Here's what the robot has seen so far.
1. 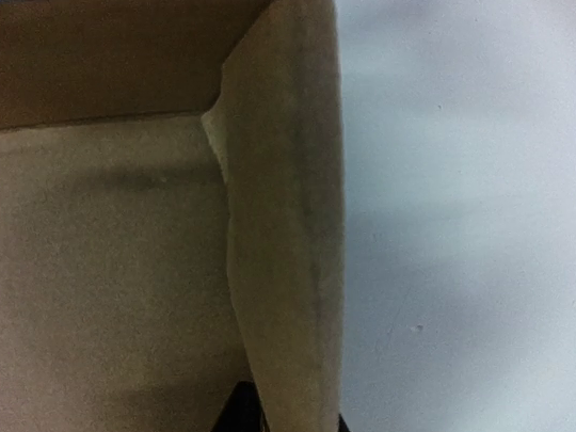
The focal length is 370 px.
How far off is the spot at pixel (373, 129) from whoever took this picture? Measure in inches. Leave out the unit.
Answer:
4.5
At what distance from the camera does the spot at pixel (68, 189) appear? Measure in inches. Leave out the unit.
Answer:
3.3
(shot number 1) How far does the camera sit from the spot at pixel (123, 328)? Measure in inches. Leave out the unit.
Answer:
3.5
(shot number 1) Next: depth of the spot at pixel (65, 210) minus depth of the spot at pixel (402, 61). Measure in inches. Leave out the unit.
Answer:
-1.4
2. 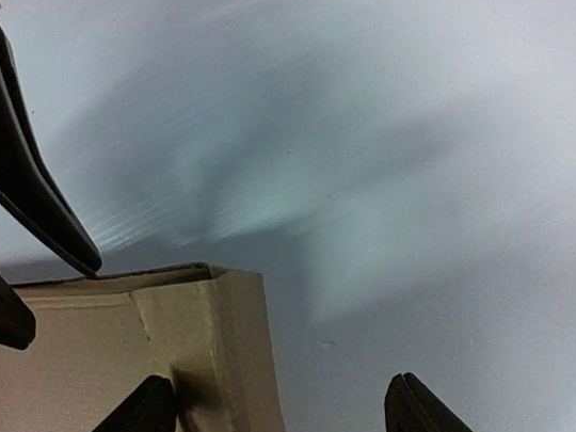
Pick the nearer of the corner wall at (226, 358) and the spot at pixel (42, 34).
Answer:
corner wall at (226, 358)
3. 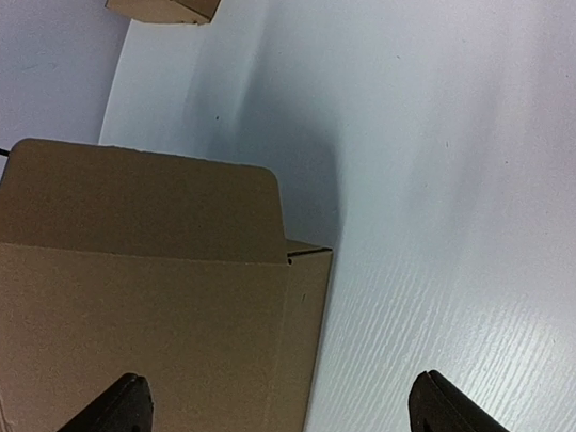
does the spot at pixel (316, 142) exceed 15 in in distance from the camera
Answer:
No
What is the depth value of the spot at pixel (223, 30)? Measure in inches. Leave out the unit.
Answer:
14.8
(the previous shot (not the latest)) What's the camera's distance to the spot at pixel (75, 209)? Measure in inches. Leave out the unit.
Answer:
6.2
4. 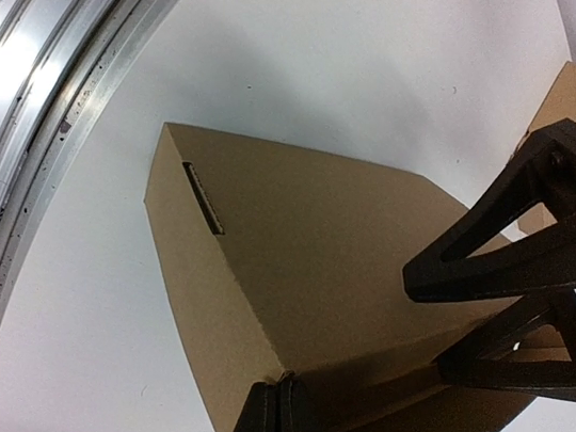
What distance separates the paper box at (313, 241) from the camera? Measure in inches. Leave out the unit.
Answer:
6.1
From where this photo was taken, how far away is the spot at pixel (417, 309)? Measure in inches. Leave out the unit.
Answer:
5.4
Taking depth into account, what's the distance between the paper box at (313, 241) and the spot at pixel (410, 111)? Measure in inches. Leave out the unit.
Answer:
9.0
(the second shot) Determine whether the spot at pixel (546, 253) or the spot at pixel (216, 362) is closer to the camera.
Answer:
spot at pixel (216, 362)
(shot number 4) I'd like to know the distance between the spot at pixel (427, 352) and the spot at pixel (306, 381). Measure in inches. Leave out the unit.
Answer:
2.5
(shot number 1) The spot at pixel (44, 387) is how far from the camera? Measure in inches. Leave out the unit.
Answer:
3.2
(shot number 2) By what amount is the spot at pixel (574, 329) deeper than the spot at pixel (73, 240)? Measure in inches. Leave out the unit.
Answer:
1.8
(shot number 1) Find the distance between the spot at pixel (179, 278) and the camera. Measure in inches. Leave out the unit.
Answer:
3.7
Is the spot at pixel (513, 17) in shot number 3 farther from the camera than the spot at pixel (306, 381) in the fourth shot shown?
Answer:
Yes
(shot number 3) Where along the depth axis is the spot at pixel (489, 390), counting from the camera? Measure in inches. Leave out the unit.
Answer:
7.7
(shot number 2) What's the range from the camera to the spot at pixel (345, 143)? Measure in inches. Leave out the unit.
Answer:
6.0
